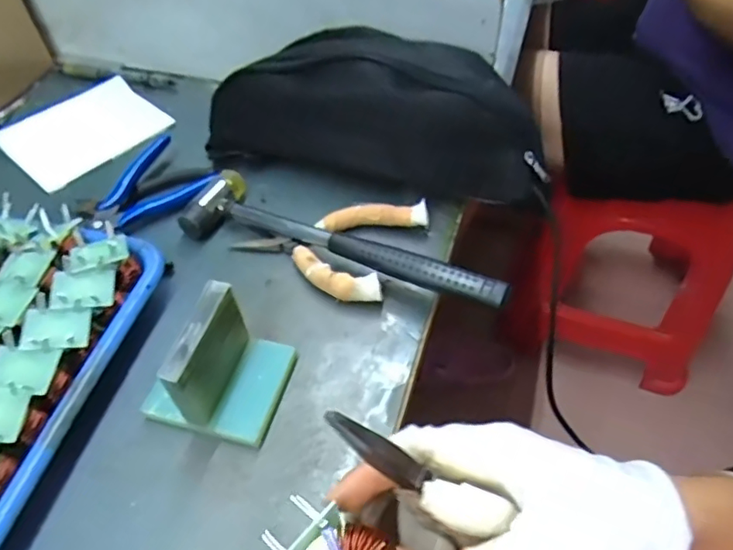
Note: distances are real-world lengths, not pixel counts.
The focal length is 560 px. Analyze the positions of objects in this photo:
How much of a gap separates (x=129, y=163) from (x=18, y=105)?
18.4cm

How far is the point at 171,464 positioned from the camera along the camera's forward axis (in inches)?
12.74

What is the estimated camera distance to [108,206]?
448 millimetres

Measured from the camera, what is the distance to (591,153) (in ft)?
2.866

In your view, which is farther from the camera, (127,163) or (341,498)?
(127,163)

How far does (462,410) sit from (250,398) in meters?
0.922

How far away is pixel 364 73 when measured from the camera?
0.412 m

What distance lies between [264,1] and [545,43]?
62.3cm

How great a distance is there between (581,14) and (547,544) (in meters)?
0.983

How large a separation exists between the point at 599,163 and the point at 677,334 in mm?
400

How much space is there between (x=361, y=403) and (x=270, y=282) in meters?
0.118

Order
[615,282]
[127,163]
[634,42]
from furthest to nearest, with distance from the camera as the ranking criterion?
[615,282]
[634,42]
[127,163]

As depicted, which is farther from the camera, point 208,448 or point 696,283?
point 696,283

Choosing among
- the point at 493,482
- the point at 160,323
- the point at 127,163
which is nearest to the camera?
the point at 493,482

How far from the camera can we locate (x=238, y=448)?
33.0 centimetres

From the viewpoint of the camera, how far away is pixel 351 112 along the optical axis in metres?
0.431

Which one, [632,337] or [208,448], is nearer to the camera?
[208,448]

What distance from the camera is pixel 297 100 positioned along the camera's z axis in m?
0.441

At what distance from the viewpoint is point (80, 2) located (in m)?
0.565

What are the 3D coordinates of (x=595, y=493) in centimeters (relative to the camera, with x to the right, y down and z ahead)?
(9.3, 8.9, 23.0)

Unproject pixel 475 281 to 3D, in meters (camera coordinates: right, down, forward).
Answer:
(0.069, 0.004, 0.357)

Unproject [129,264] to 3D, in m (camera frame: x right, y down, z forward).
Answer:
(-0.161, -0.007, 0.383)

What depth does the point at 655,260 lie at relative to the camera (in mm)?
1373
